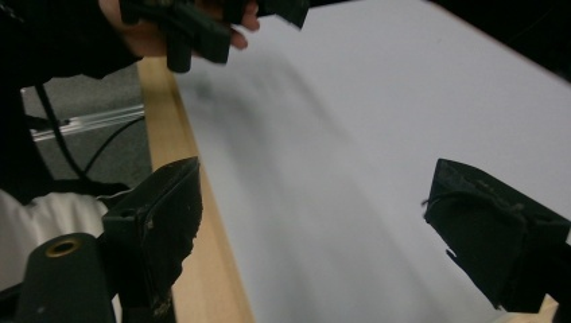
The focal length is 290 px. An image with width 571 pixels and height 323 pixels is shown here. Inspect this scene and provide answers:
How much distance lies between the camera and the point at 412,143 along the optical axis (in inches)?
13.11

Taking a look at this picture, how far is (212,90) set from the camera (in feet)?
1.277

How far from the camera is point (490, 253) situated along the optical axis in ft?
0.234

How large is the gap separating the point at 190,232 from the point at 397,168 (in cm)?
26.9

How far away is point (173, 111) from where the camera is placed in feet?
1.240

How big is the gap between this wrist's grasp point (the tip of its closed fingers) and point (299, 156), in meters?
0.208

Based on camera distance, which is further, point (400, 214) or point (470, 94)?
point (470, 94)

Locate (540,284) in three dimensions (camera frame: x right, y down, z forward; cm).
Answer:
(5.7, 2.8, 6.5)

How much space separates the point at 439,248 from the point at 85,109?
4.638ft

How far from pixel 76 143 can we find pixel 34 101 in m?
0.344

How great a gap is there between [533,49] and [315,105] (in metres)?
1.360

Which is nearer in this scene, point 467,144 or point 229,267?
point 229,267

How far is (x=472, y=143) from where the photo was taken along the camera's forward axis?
33.3 cm

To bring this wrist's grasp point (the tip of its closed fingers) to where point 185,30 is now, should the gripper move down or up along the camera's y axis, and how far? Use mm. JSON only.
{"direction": "up", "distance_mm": 89}

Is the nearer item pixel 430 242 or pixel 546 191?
pixel 430 242

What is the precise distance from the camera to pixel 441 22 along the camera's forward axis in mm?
511

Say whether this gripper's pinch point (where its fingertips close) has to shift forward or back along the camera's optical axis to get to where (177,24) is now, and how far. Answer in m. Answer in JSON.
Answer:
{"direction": "forward", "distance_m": 0.072}

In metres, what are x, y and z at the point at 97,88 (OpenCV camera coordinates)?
(-0.846, -0.330, 1.313)

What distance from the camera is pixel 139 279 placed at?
0.065 m

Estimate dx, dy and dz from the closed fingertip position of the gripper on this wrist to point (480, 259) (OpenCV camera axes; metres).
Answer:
(0.042, 0.019, -0.037)

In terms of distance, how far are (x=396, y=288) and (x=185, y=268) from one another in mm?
178

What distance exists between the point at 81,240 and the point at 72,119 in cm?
142.4

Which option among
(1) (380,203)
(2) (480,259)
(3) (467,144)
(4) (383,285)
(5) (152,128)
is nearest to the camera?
(2) (480,259)

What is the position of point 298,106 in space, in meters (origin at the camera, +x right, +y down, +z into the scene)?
(0.017, -0.068, 0.370)

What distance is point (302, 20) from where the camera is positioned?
0.258 metres

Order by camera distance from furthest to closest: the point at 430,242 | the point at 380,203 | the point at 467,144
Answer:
the point at 467,144 > the point at 380,203 > the point at 430,242

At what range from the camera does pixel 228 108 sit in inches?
14.48
